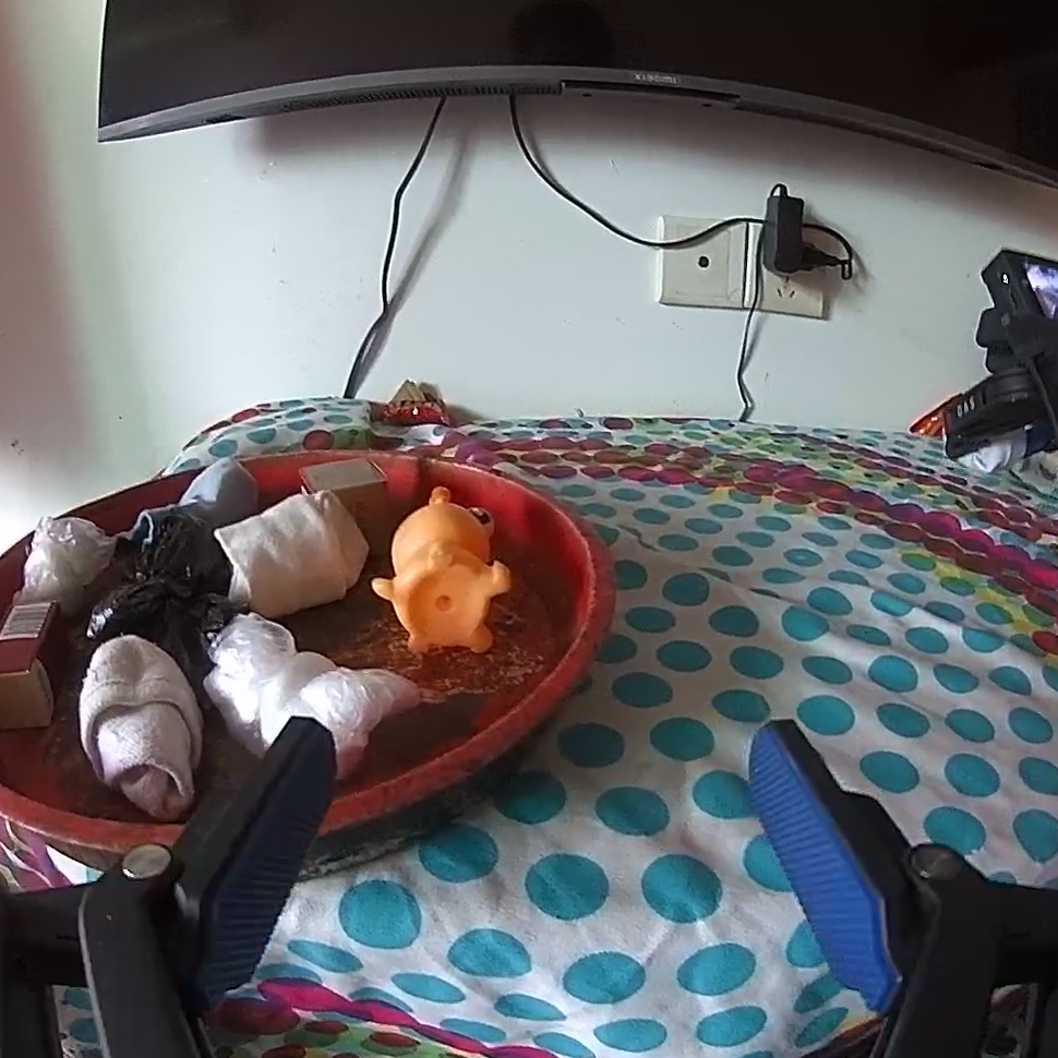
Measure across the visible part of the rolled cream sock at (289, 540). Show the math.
Actual size ≈ 5.4 cm
Opposite edges: (278, 503), (311, 608)
Size in the image = √((311 − 278)² + (608 − 503)²) = 110 px
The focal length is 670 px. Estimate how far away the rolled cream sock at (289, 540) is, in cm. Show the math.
Distance from the camera = focal length × actual size ÷ size in the image = 670 × 5.4 ÷ 110 = 32.9 cm
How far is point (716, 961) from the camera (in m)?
0.171
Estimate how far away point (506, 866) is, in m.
0.191
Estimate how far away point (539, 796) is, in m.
0.218
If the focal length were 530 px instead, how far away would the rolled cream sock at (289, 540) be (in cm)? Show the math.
Distance from the camera = focal length × actual size ÷ size in the image = 530 × 5.4 ÷ 110 = 26.0 cm
